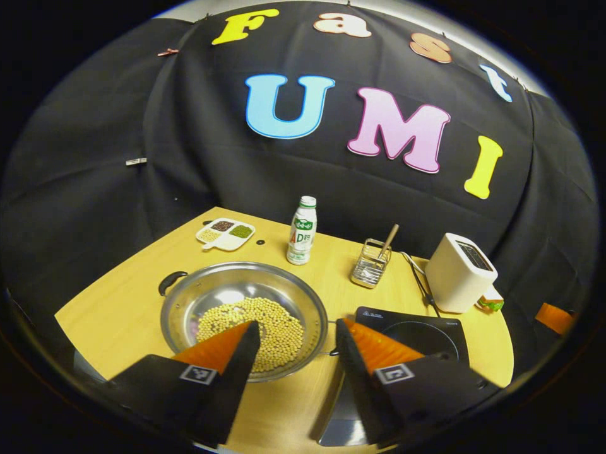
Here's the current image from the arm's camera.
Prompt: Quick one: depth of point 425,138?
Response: 59.3cm.

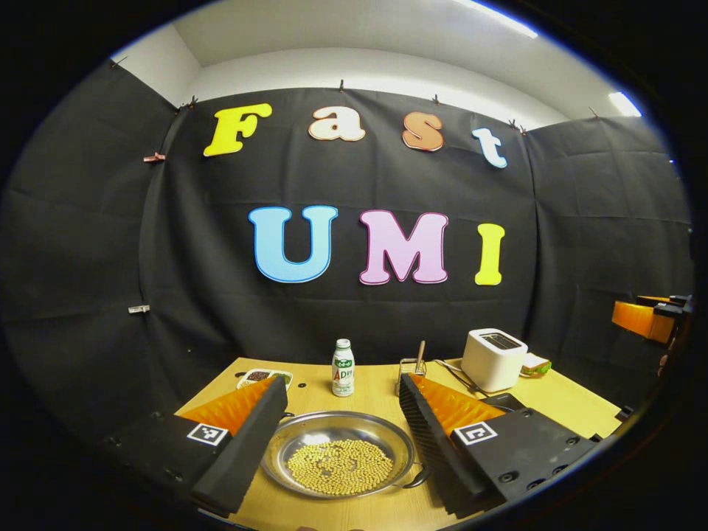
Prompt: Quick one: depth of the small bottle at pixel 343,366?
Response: 58.1cm.

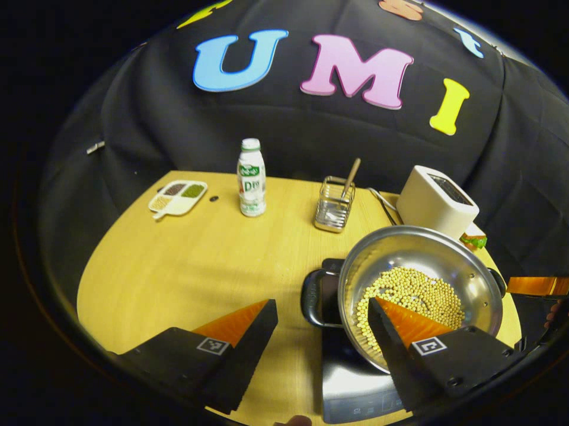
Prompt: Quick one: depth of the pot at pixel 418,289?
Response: 23.4cm.

